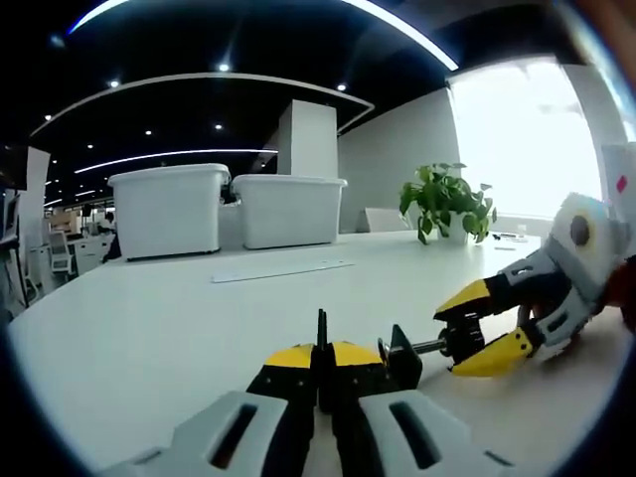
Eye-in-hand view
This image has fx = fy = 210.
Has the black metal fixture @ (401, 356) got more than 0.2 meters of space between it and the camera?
no
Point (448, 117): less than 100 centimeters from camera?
no
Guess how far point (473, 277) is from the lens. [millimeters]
Roughly 314 millimeters from the viewpoint.
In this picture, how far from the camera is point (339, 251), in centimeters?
Point (339, 251) sits about 63.1 centimeters away.
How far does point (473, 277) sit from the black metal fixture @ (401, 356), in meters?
About 0.318 meters.
